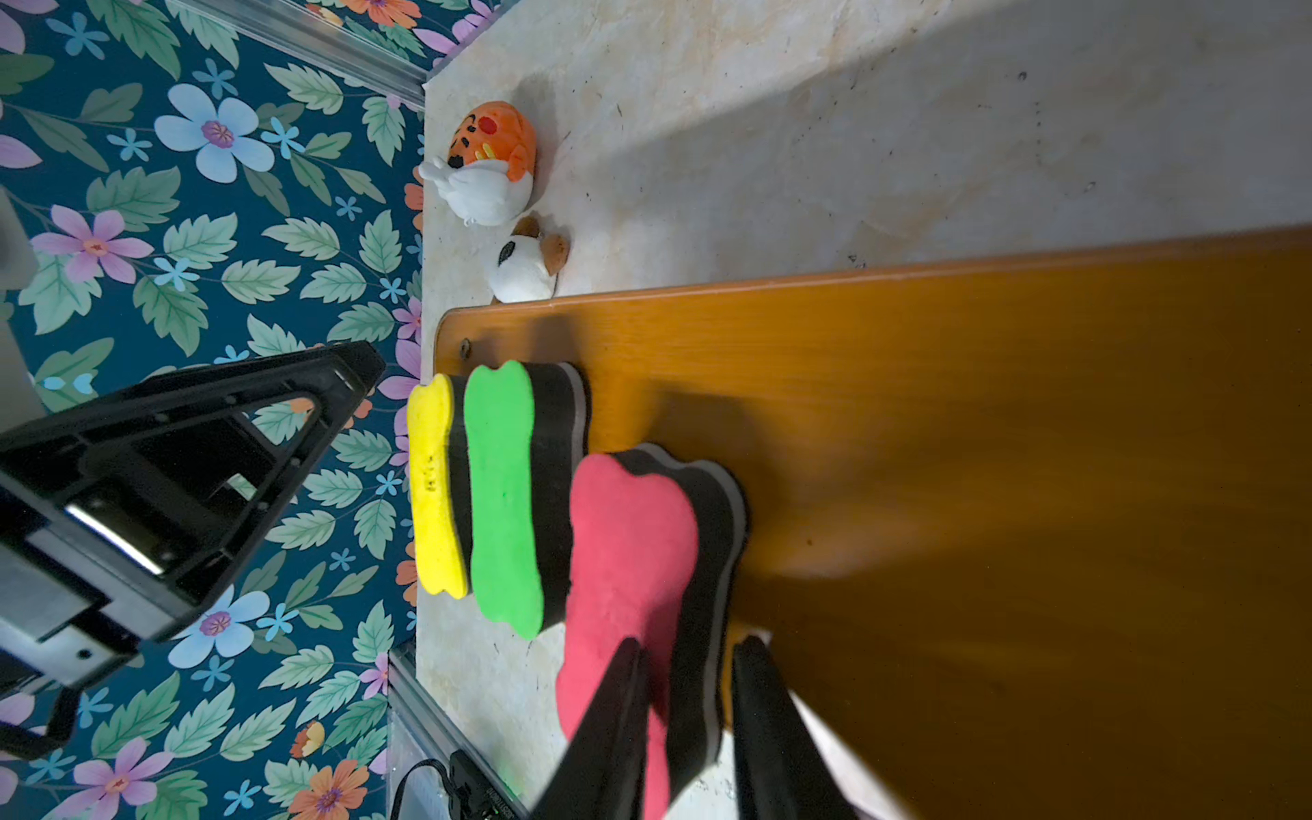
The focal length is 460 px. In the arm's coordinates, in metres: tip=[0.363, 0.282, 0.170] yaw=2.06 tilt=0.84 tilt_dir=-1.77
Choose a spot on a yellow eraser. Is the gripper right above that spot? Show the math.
Yellow eraser: at (444, 573)
Going straight down, the gripper lands at: (679, 661)
Offset right in the image ~ -0.101 m
Offset up in the image ~ -0.004 m
Image right, in the arm's axes = (cos(yaw), sin(yaw)) = (cos(2.06), sin(2.06)) = (-0.470, 0.883)
Image up, in the arm's axes = (-sin(yaw), cos(yaw)) = (-0.883, -0.470)
Move = offset right * image right + offset up * image up = -0.101 * (-0.470, 0.883) + (-0.004) * (-0.883, -0.470) = (0.051, -0.087) m
Goal = tip + move = (0.363, 0.282) + (0.051, -0.087) = (0.414, 0.195) m
Distance to move = sqrt(0.051**2 + (-0.087)**2) = 0.101 m
Lined up (within 0.02 m)? 0.101 >= 0.02, so no
